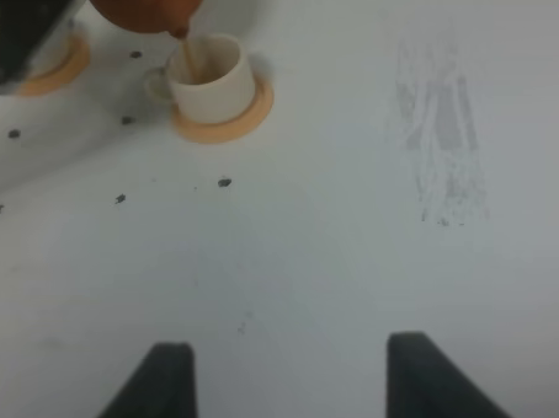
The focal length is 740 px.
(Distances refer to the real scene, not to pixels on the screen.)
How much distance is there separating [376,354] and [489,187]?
12.5cm

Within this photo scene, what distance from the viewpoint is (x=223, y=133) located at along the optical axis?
499 mm

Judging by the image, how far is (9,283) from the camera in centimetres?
45.8

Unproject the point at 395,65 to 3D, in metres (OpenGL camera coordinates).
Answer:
(0.080, 0.099, -0.515)

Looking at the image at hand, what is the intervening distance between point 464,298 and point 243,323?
11.9cm

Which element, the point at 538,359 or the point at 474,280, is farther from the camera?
the point at 474,280

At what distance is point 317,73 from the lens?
52.5cm

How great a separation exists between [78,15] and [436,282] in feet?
1.302

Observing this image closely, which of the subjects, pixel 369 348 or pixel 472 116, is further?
pixel 472 116

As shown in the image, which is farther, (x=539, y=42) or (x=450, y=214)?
(x=539, y=42)

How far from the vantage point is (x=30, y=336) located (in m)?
0.431

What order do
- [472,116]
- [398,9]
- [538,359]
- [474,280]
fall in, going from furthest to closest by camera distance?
[398,9] → [472,116] → [474,280] → [538,359]

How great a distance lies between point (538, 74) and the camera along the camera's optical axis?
484 millimetres

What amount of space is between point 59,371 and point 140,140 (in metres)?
0.175

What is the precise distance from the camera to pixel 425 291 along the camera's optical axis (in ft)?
1.314

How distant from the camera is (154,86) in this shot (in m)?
0.540

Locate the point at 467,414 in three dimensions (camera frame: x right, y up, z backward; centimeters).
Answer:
(2.2, -2.5, -9.1)

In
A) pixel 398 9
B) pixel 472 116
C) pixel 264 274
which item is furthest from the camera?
pixel 398 9

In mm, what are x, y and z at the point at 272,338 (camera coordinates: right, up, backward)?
(-4, -69, -400)

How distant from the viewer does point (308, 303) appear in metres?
0.410

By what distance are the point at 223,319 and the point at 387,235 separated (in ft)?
0.343

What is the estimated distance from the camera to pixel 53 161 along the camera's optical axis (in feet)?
1.702

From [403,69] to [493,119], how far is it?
0.251 feet
